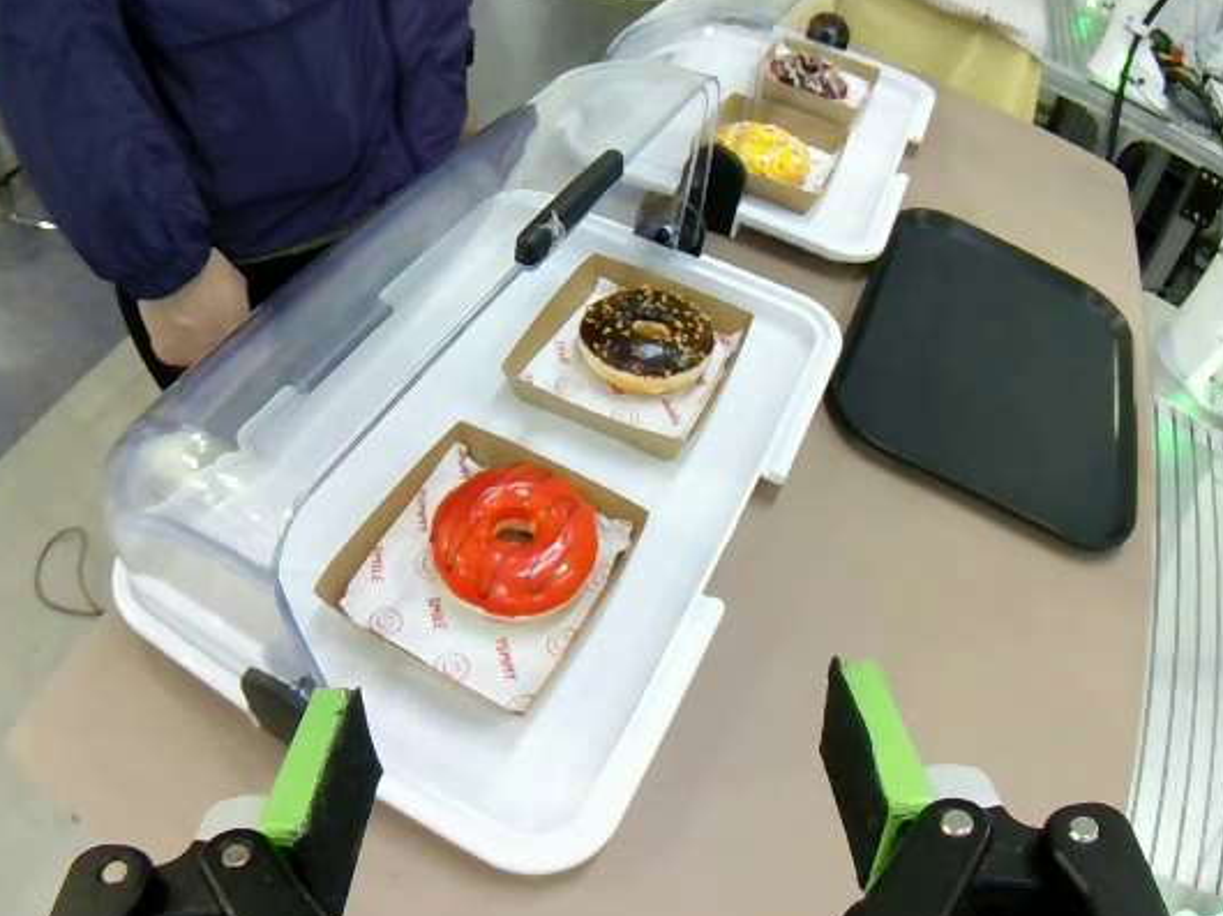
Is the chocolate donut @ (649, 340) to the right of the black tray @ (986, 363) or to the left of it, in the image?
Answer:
left
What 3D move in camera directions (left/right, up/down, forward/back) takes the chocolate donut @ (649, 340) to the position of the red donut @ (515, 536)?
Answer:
3.5 inches left, 5.0 inches down and 4.0 inches back
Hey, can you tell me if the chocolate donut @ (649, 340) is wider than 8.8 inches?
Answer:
no
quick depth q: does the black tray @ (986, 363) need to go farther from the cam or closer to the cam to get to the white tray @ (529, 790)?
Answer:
closer
